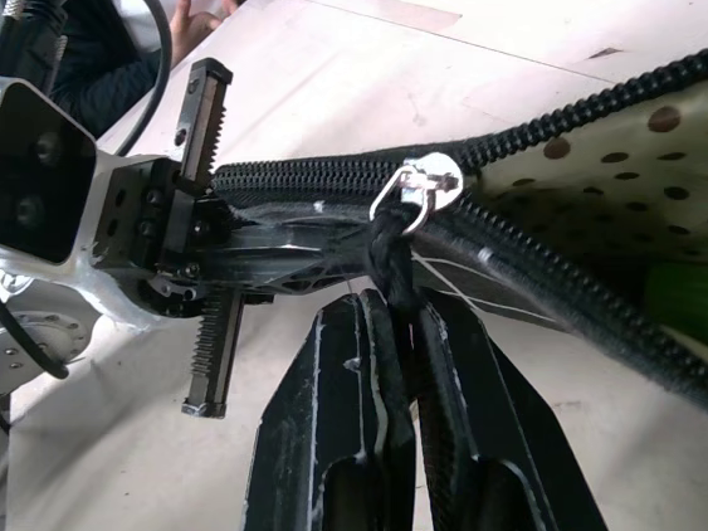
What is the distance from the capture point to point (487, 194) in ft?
0.30

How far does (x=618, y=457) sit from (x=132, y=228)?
161 millimetres

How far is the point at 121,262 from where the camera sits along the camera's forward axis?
15.1cm

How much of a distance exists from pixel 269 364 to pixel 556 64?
0.673 ft

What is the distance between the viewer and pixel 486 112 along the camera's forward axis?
0.26 metres

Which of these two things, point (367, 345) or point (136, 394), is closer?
point (367, 345)

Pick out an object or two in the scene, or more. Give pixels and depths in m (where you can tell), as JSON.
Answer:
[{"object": "highlighter", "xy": [694, 306]}, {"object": "metal slider", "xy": [416, 185], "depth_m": 0.081}]

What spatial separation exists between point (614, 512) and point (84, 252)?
0.17 metres

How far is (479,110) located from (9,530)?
0.35 m

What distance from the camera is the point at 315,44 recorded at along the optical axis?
406 millimetres

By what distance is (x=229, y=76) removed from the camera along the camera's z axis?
0.603 ft

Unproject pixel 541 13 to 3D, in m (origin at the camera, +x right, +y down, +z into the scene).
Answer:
(0.105, -0.141, 0.277)

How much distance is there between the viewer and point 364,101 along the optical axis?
1.059ft

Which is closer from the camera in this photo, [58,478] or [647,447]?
[647,447]

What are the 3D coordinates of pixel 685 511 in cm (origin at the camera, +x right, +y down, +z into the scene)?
(8.8, 6.5, 13.5)

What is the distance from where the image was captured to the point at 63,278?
15.7 cm

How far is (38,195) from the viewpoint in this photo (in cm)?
12.9

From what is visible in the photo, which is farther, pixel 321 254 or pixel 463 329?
pixel 321 254
